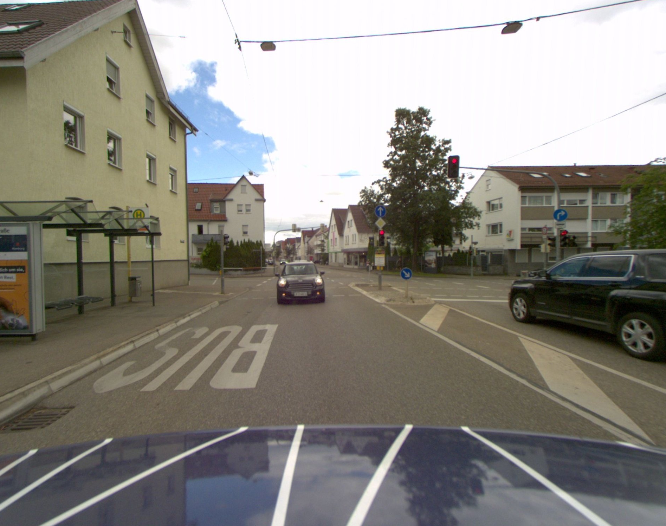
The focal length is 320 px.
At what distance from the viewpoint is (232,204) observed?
41.5 meters

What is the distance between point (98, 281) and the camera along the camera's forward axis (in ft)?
36.0

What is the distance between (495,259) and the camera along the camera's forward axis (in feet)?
129

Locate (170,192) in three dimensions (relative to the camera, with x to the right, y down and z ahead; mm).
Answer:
(-8934, -3873, 16652)

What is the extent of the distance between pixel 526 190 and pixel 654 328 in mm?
36822

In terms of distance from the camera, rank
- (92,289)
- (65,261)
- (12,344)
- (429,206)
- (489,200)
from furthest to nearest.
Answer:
(489,200) → (429,206) → (92,289) → (65,261) → (12,344)

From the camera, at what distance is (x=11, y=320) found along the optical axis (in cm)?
509

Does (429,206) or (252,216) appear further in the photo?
(252,216)

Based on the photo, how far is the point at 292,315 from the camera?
381 inches

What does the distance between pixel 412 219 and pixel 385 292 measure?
20739 millimetres

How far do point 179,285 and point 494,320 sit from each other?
1565 centimetres

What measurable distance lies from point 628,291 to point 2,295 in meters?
10.4

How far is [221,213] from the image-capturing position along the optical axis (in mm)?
41652

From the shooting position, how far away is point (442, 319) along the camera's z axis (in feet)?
30.4

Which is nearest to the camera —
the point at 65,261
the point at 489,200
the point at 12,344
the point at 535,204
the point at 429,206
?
the point at 12,344

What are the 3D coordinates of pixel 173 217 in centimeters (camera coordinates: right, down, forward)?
(-891, -254, 1698)

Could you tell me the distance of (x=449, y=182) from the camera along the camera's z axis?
110ft

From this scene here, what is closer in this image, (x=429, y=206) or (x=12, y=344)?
(x=12, y=344)

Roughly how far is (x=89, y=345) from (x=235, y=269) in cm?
2680

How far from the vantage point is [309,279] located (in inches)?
494

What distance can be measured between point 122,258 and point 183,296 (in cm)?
312

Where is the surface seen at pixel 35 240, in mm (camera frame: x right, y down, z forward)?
(-5407, -406, 5284)
